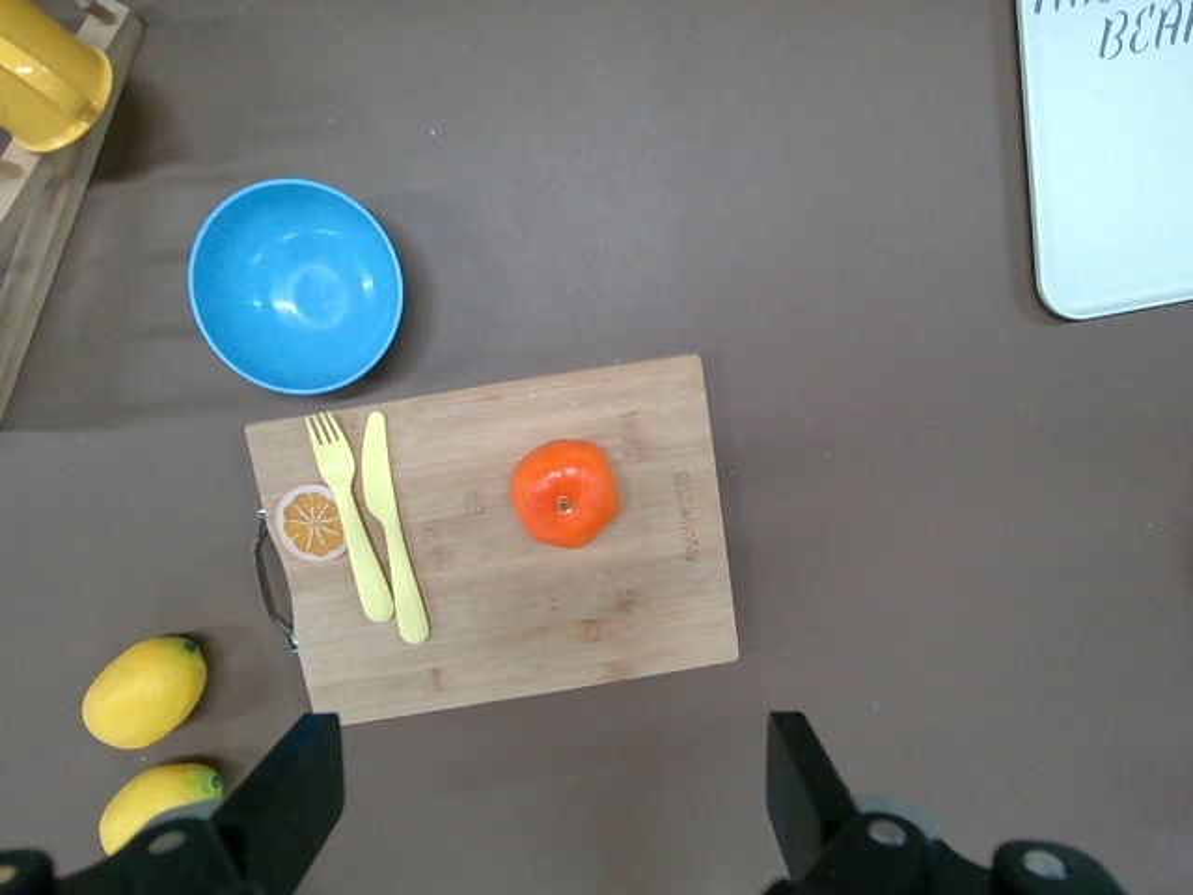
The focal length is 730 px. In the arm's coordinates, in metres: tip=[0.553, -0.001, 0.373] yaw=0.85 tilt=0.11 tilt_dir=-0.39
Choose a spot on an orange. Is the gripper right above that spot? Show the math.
Orange: pixel (563, 493)
Spot straight below the gripper: (569, 459)
Offset right in the image ≈ -0.005 m
Offset up in the image ≈ -0.020 m
Image right, in the arm's axes = (cos(yaw), sin(yaw)) = (cos(0.85), sin(0.85)) = (0.660, 0.751)
Image up, in the arm's axes = (-sin(yaw), cos(yaw)) = (-0.751, 0.660)
Move = offset right × image right + offset up × image up = -0.005 × (0.660, 0.751) + (-0.020) × (-0.751, 0.660) = (0.012, -0.017) m
New position = tip + move = (0.553, -0.001) + (0.012, -0.017) = (0.565, -0.018) m
Length of the move = √(0.012² + (-0.017)²) = 0.021 m
Lined up (within 0.02 m)? 0.021 ≥ 0.02, so no
